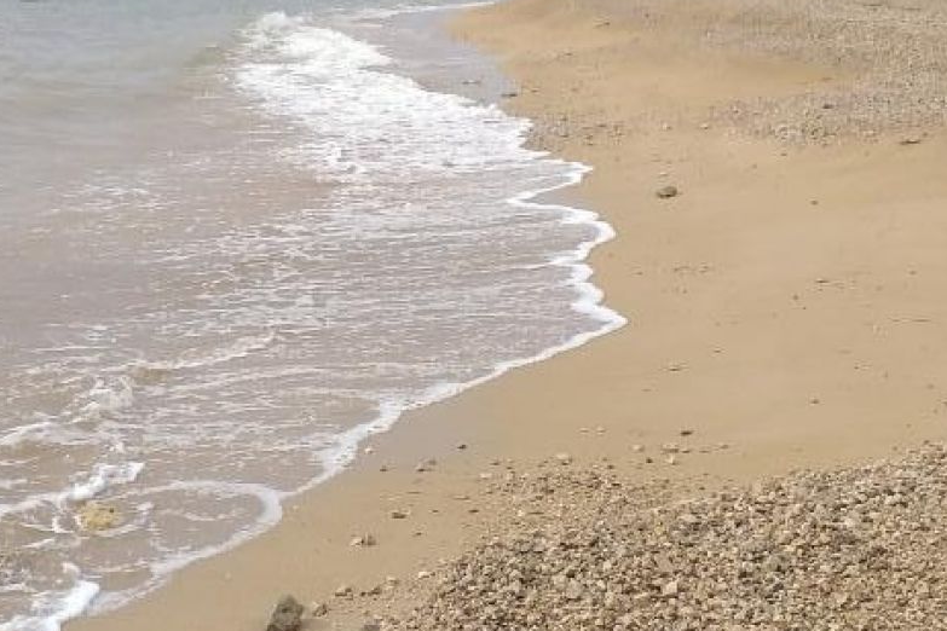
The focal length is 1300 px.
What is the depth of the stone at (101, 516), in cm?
488.3
